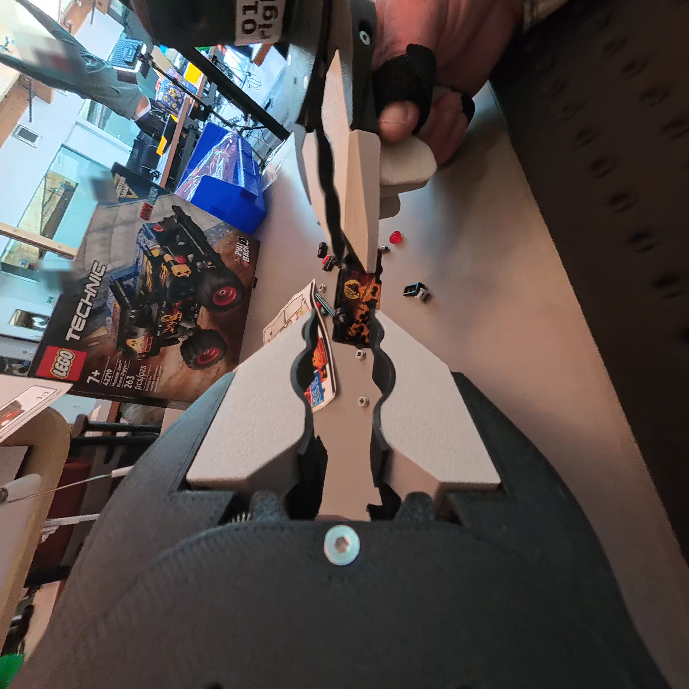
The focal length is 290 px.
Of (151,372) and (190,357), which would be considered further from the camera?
(190,357)

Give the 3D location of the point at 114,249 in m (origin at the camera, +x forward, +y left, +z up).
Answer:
(0.320, 0.255, 0.105)

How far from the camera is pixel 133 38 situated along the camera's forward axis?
2.22 m

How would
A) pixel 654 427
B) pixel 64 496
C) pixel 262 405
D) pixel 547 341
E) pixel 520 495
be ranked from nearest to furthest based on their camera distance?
pixel 520 495
pixel 262 405
pixel 654 427
pixel 547 341
pixel 64 496

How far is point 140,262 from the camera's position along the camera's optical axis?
13.25 inches

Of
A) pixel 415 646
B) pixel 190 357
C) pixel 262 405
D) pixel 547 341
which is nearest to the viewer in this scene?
pixel 415 646

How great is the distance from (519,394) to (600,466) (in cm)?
4.1

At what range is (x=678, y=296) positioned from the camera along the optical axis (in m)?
0.10

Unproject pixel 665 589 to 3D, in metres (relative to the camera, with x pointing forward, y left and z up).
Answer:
(0.101, -0.112, -0.086)

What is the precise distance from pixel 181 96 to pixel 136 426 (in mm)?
2764

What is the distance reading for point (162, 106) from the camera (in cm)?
241.7

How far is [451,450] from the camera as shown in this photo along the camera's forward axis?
0.227 feet

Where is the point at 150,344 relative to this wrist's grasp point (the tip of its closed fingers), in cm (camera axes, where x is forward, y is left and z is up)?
(17.8, 22.1, -1.6)

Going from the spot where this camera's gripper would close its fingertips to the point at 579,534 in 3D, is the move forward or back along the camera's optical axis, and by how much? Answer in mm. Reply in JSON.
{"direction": "back", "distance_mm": 98}

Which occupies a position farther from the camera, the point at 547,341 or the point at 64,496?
the point at 64,496

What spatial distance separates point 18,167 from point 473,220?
7426 millimetres

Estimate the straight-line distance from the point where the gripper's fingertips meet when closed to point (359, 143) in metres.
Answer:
0.08

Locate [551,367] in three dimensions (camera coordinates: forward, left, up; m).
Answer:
(0.142, -0.102, -0.011)

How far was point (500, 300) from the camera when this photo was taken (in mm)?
169

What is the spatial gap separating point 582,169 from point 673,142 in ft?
0.09

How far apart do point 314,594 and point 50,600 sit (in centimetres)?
190.0

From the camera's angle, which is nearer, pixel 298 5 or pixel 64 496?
pixel 298 5

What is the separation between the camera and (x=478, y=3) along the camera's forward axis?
0.492 feet

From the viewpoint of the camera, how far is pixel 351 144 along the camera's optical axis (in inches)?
5.36

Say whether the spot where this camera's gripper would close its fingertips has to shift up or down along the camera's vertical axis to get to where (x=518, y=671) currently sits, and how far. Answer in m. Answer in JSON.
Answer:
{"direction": "down", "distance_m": 0.058}

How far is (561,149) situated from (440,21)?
86mm

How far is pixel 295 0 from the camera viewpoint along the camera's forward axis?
0.16 metres
